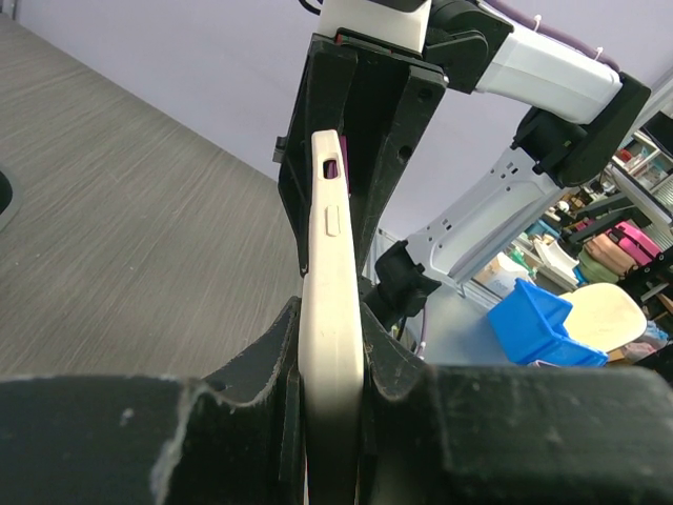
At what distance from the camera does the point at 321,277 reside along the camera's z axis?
3.76 inches

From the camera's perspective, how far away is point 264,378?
0.08 metres

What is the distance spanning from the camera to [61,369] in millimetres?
362

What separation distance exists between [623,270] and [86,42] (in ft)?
15.31

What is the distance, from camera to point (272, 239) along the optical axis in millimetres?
677

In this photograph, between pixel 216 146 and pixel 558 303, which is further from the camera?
pixel 558 303

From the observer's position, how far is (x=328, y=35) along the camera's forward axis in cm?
21.7

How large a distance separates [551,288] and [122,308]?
4.394 feet

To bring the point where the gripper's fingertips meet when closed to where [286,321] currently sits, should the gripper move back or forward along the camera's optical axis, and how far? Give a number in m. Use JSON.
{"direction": "back", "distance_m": 0.035}

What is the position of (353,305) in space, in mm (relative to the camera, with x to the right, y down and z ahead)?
(4, 11, 90)

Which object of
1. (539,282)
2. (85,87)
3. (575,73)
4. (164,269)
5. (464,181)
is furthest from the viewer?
(539,282)

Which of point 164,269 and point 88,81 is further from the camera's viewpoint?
point 88,81

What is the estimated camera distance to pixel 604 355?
847mm

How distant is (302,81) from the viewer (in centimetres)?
23.6

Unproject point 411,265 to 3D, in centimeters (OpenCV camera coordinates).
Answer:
(10.2, 1.5, 57.1)

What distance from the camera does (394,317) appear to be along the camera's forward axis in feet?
2.02

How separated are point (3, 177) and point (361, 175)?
36.5 cm

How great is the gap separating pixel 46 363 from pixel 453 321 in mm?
680

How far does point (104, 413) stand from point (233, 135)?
0.84m

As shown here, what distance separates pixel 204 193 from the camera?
2.155 ft

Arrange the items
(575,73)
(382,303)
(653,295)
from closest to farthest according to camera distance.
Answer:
(575,73) → (382,303) → (653,295)

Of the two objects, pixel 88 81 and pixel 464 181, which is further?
pixel 464 181

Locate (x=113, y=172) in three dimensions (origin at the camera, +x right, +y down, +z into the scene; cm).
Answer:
(-31.3, -11.5, 57.1)

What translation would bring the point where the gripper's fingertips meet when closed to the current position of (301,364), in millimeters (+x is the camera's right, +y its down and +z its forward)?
(-4, 5, -64)

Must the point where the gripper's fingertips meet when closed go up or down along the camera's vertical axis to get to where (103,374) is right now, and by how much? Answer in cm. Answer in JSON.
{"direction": "down", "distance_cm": 9.6}

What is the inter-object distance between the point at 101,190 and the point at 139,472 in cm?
59.1

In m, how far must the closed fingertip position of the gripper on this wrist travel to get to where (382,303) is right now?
0.47
